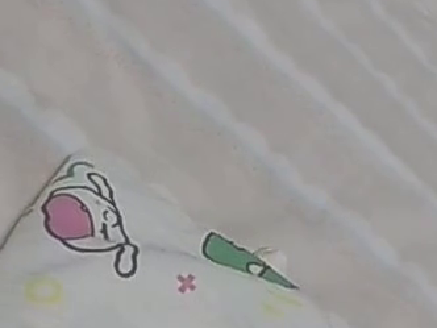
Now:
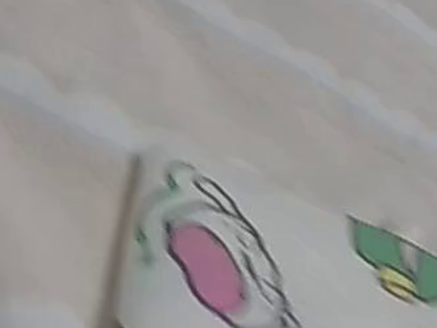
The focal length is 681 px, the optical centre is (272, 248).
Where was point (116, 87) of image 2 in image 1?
[81, 113]
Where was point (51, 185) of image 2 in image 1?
[13, 166]
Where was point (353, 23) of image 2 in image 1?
[293, 110]
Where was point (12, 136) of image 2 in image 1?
out of view
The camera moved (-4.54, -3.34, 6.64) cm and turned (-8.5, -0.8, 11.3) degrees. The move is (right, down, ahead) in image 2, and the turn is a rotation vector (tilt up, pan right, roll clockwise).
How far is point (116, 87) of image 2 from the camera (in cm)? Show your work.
Same point in image 1: (81, 113)
Lens distortion: too large to triangulate
Depth by eye ≈ 23.2 cm
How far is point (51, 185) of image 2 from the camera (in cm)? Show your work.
Same point in image 1: (13, 166)
Lens distortion: too large to triangulate
Depth by eye ≈ 20.2 cm
